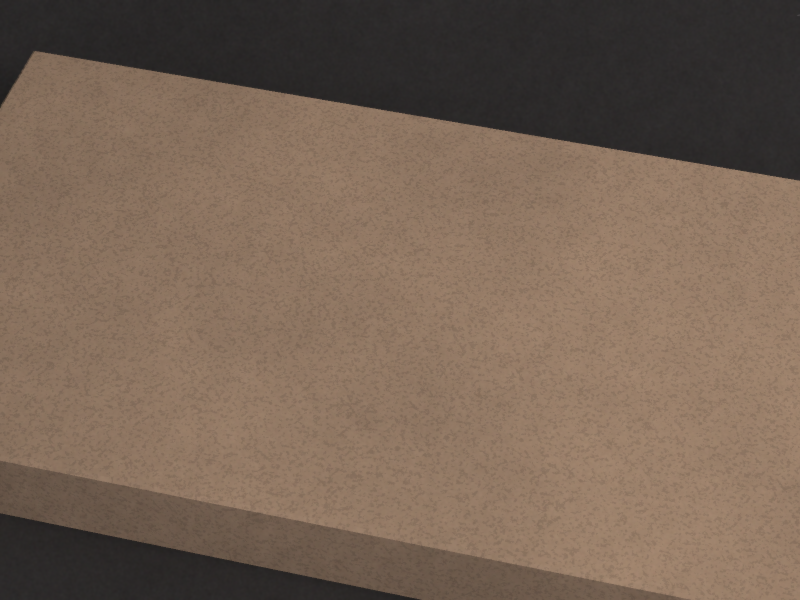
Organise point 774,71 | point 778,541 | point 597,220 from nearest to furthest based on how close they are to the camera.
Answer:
point 778,541 < point 597,220 < point 774,71

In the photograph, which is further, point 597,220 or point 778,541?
point 597,220

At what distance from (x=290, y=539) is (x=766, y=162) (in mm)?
189

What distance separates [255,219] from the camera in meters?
0.497

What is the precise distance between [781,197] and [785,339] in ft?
0.165

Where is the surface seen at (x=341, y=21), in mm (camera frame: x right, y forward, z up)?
(-17, 589, 81)

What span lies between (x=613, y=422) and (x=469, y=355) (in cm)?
3.7

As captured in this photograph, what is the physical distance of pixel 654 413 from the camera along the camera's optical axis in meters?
0.455

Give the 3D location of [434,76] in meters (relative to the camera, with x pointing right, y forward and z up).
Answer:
(0.010, 0.572, 0.063)

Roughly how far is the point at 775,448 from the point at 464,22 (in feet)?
0.632

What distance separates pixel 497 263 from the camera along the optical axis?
48.8cm

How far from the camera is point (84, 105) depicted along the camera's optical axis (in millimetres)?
527

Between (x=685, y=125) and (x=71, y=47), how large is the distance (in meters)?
0.174

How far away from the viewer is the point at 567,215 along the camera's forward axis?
501 millimetres

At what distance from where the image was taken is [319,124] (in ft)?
1.718

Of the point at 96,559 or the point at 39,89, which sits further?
the point at 39,89

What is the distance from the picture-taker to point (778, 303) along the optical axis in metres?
0.481

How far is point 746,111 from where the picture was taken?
56.4 centimetres

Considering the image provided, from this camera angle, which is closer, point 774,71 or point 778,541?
point 778,541

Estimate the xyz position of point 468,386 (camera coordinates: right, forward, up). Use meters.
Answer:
(0.015, 0.459, -0.020)

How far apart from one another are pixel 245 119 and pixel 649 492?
15.5 centimetres

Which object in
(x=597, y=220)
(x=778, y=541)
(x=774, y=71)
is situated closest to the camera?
(x=778, y=541)

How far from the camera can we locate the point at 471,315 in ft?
1.559
